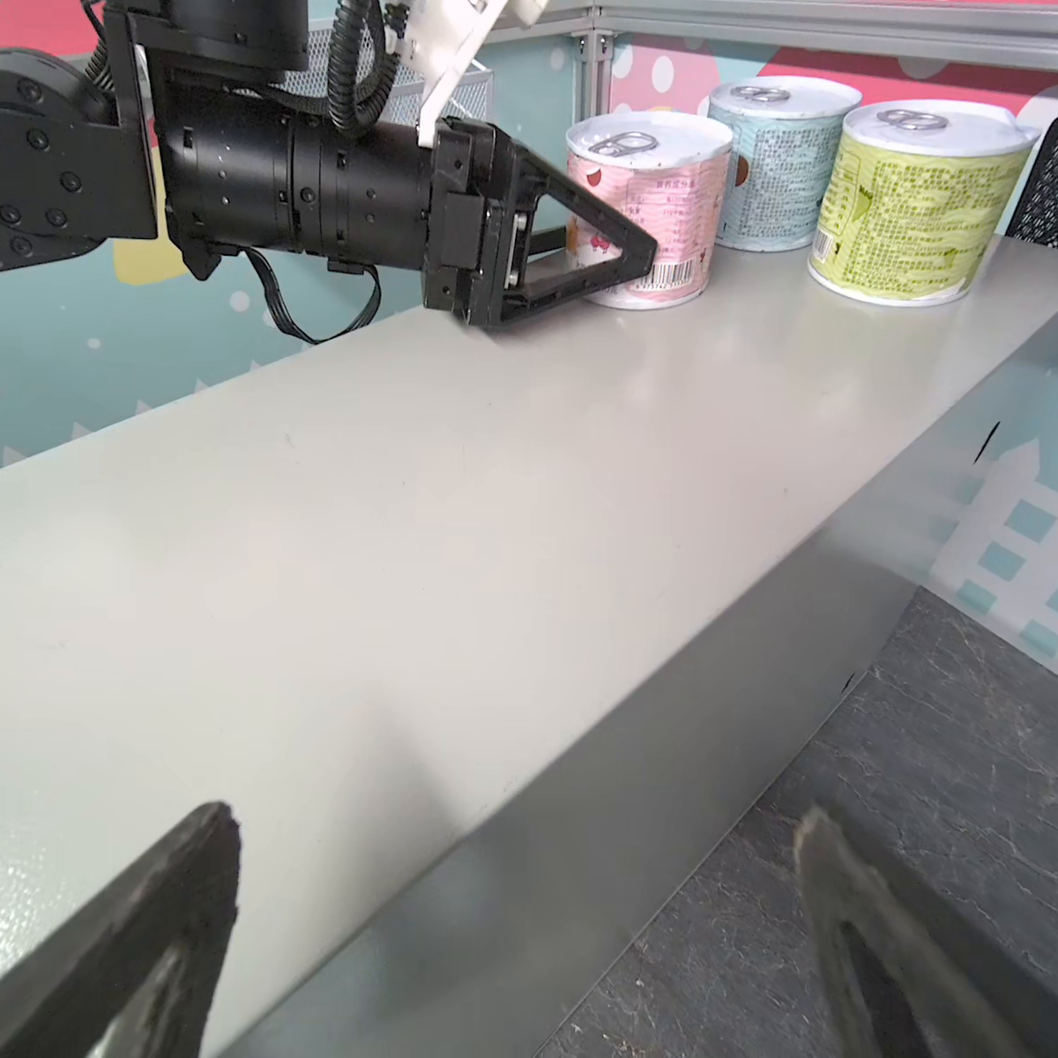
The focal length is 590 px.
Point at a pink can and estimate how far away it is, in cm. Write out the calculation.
Pixel: (651, 160)
Edges: (648, 111), (655, 308)
Size in pixels = √((655 − 648)² + (308 − 111)²) = 197 px
Real size ≈ 9.1 cm
Depth = focal length × real size / size in pixels = 590 × 9.1 / 197 = 27.3 cm
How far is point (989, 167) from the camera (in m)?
0.238
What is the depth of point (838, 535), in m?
0.204
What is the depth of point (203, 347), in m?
0.634
